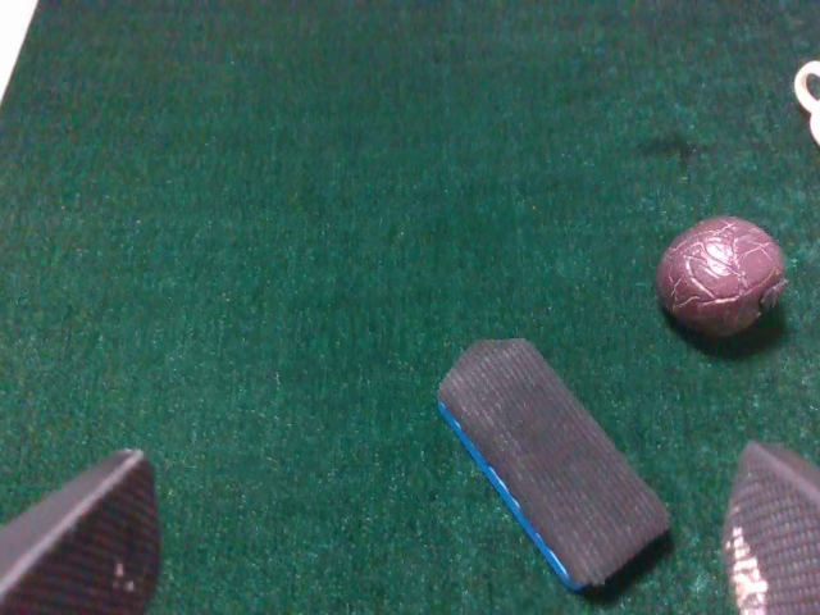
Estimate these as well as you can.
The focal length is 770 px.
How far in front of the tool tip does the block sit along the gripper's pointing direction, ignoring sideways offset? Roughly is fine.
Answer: 19 centimeters
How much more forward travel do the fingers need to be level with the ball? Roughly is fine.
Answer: 25 centimeters
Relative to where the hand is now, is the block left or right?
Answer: Right
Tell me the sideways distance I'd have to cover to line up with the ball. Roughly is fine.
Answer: Right by 14 centimeters
